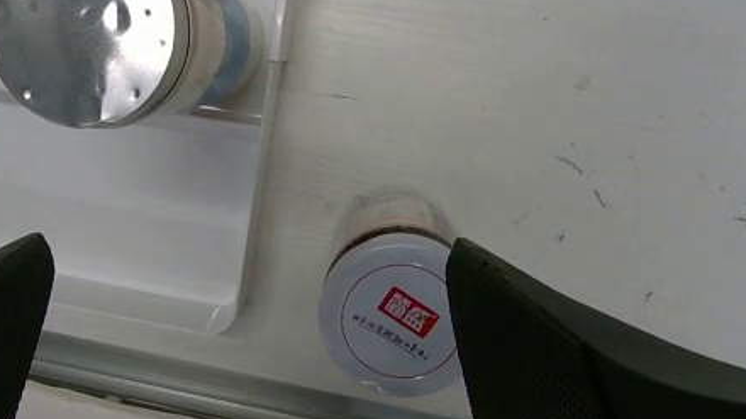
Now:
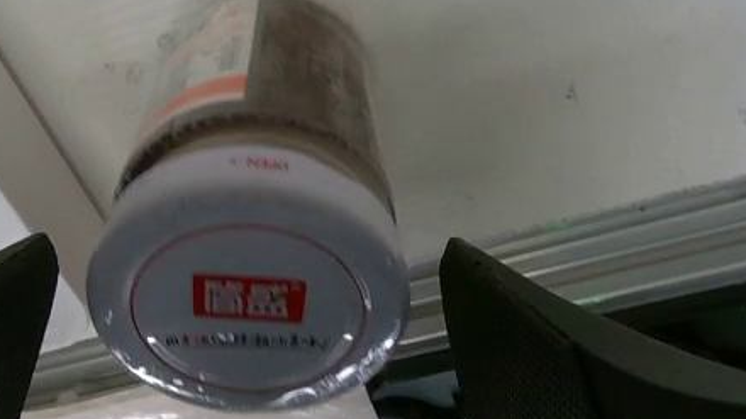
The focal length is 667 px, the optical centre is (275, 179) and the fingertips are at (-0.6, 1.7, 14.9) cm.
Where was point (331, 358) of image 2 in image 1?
[422, 370]
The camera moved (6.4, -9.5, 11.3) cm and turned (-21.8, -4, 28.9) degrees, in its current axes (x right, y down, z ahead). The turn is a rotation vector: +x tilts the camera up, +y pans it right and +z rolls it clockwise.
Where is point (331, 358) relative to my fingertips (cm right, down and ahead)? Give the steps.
Match in image 1: (422, 370)
Lens distortion: small
With the camera's turn undone = (422, 370) rotated by (21.8, 4, -28.9) degrees = (480, 16)
Shift in y = 16 - 358 = -342 px
Pixels from centre = 16 - 179 = -163 px
Depth = (focal length · move down - pixels from centre · move ahead) / shift = (667 · (-9.5) - (-163) · 11.3) / (-342) = (-6336.5 - (-1841.9)) / (-342) = -4494.6 / (-342) = 13.1 cm
Right of the camera = (x - centre x) · depth / focal length = (331 - 275) · 13.1 / 667 = 1.1 cm
Down from the camera = (y - centre y) · depth / focal length = (358 - 179) · 13.1 / 667 = 3.5 cm
From the fingertips = (right, down, depth) - fingertips = (1.1, 3.5, 13.1) - (-0.6, 1.7, 14.9) = (1.7, 1.8, -1.8) cm
Would the fingertips close on that exact spot? maybe
